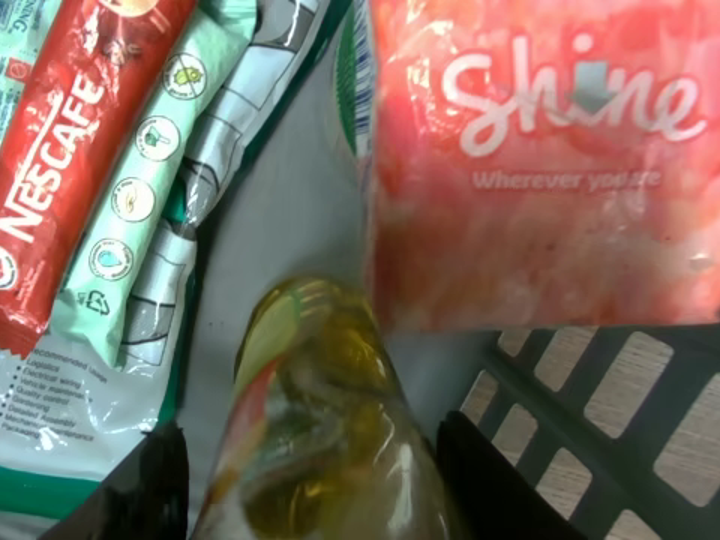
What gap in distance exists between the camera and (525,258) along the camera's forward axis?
7.0cm

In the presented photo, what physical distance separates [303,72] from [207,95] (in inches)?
1.37

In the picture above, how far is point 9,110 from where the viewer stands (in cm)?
12.1

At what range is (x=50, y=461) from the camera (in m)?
0.170

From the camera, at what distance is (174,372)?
0.170 metres

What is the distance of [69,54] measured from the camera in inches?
4.59

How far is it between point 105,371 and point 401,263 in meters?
0.140

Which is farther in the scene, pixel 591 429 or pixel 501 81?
pixel 591 429

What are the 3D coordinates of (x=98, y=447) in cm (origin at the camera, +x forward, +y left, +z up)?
(17.4, 9.8, -6.6)

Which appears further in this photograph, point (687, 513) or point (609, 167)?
point (687, 513)

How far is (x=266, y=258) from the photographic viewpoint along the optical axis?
0.560 ft

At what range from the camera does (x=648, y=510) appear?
0.360 feet

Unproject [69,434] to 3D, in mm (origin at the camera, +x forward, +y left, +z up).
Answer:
(169, 106, -60)

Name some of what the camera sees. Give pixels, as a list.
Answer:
- glossy yellow packet [311,360]

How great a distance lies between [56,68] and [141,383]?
104 millimetres

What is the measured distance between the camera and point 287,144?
16.2 cm

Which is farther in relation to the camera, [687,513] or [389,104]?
[687,513]

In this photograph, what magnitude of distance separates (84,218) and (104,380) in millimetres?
68
